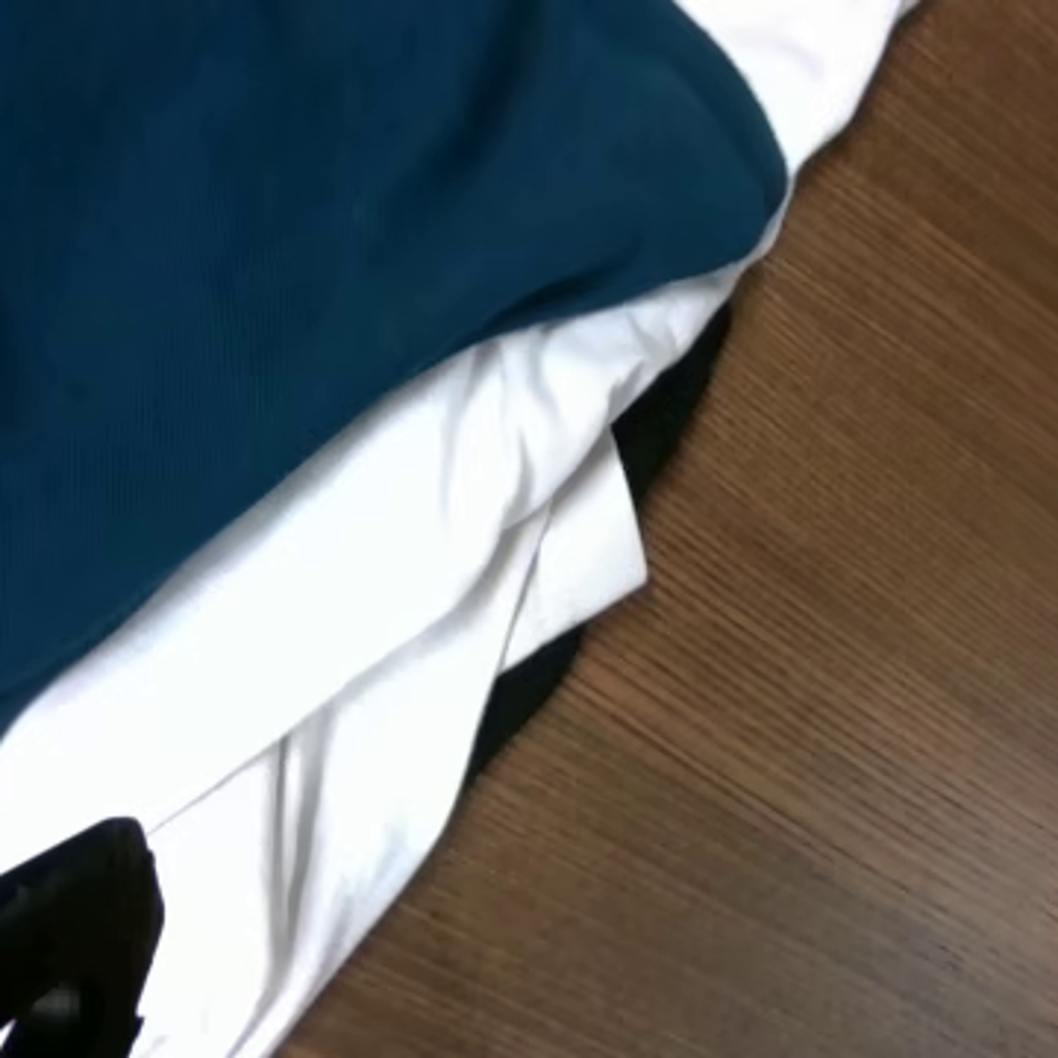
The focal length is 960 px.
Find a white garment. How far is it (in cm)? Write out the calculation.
Position in the image: (260, 721)
Endpoints: (162, 592), (407, 878)
Apparent size = sqrt((407 - 162)^2 + (878 - 592)^2) = 377 px
True size: about 7.3 cm
Distance = focal length * true size / apparent size = 960 * 7.3 / 377 = 18.6 cm
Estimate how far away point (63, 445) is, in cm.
16.2
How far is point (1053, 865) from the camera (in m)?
0.235
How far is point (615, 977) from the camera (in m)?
0.211
